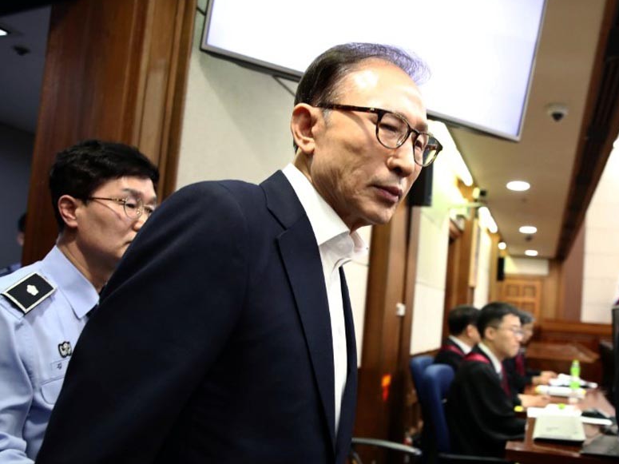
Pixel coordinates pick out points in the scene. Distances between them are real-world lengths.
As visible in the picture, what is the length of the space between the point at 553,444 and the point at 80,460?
193 cm

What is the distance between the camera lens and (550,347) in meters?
8.42

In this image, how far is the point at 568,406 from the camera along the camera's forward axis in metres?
3.61

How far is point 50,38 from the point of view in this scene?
181 cm

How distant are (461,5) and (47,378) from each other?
192cm

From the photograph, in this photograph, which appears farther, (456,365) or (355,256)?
(456,365)

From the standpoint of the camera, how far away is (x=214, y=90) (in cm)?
200

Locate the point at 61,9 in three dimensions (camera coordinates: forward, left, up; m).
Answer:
(1.79, 0.71, 0.63)

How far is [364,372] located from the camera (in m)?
3.86

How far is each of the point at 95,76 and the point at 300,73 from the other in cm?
59

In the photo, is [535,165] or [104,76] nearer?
[104,76]

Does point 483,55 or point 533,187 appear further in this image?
point 533,187

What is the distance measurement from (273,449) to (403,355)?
4.12 metres

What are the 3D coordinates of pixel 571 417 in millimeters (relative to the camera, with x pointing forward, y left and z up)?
(2519, -1067, -755)

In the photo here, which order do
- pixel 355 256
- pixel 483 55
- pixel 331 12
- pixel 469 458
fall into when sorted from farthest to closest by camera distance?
pixel 469 458 → pixel 483 55 → pixel 331 12 → pixel 355 256

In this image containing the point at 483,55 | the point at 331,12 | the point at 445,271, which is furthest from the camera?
the point at 445,271

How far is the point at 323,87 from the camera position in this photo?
3.16ft

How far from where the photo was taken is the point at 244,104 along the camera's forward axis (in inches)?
86.4

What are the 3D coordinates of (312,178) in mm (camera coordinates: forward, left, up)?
(938, -5, 81)

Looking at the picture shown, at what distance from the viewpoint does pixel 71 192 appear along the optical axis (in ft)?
4.42

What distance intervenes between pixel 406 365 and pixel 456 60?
302 centimetres

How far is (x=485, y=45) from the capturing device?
2410mm

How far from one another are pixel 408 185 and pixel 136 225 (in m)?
0.65
